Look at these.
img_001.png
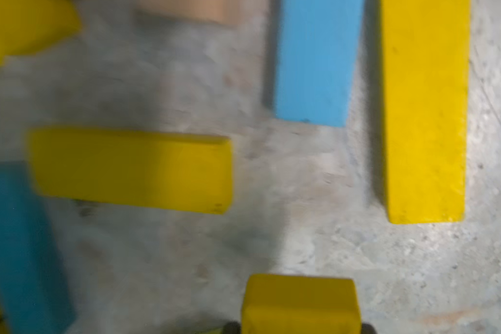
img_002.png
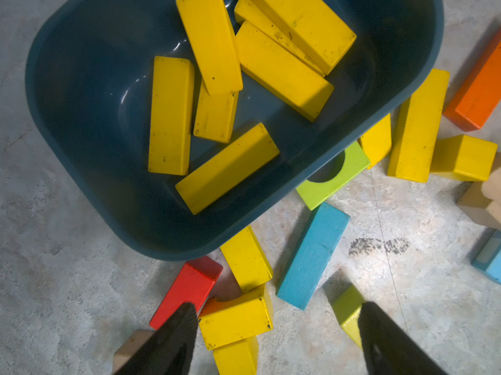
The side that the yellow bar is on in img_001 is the left.
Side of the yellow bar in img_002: left.
